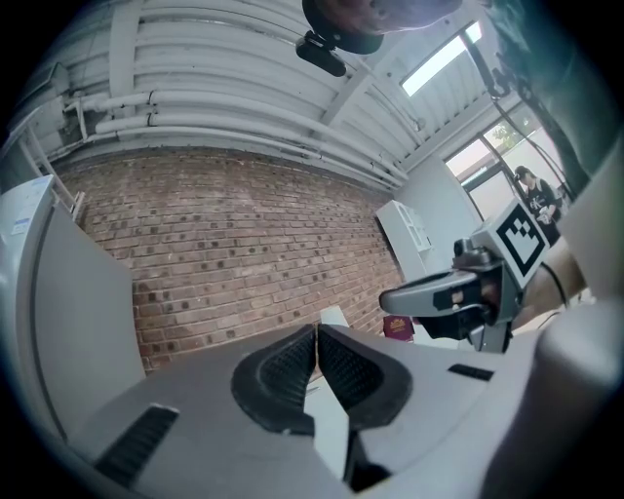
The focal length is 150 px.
Estimate the camera's range to the surface at <351, 177>.
[A] 1 ft
[B] 2 ft
[C] 6 ft
[D] 3 ft

C

The surface at <410, 187> — depth?
[A] 7 ft
[B] 14 ft

A

Tell me the distance from the viewpoint to the surface at <412, 196>.
[A] 39 ft
[B] 7 ft
[C] 22 ft
[D] 13 ft

B

Depth estimate for the surface at <235, 142>, please.
[A] 5 ft
[B] 3 ft

B

Is the distance from the camera to the surface at <238, 263> smaller than the distance from the camera to the surface at <330, 123>?
[A] No
[B] Yes

B

What's the z-distance of the surface at <345, 210> from the camera?
[A] 23 ft
[B] 5 ft
[C] 11 ft
[D] 2 ft

B

